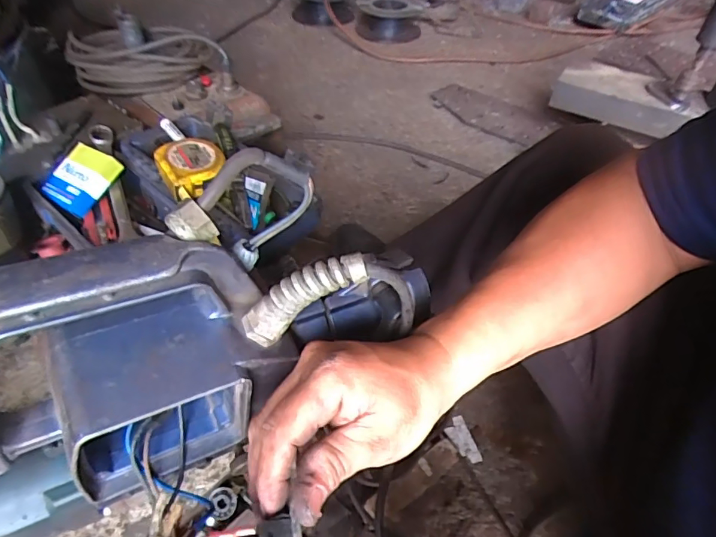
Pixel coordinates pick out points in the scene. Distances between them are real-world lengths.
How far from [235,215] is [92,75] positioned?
0.481m

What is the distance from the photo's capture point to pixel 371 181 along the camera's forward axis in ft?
3.909

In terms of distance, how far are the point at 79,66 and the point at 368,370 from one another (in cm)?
80.8

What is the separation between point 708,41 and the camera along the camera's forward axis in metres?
1.006

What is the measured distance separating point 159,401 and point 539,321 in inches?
9.42

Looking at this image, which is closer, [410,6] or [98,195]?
[98,195]

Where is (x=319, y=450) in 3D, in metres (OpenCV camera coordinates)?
(-0.020, 0.095, 0.248)

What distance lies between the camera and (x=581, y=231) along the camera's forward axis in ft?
1.102

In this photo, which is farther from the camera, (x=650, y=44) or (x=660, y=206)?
(x=650, y=44)

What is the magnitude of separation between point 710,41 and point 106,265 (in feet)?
4.119

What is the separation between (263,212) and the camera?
545mm

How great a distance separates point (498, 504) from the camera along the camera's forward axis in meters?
0.704

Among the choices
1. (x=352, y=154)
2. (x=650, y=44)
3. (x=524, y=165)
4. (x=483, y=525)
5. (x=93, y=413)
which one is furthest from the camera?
(x=650, y=44)

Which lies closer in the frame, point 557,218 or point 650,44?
point 557,218

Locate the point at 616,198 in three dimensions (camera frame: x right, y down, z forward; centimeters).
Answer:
(18.4, -5.0, 33.8)

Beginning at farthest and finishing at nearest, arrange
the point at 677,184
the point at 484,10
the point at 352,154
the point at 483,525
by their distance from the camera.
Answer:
the point at 484,10 > the point at 352,154 > the point at 483,525 > the point at 677,184

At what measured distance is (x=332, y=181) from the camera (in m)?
1.163

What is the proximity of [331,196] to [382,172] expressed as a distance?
7.11 inches

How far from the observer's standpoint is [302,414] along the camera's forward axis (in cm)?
24.8

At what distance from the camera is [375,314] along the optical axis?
37.1cm

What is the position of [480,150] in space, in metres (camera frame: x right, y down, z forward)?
(0.339, -0.327, 1.313)

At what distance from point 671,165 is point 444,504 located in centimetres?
57.0

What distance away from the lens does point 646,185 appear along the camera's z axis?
338 mm
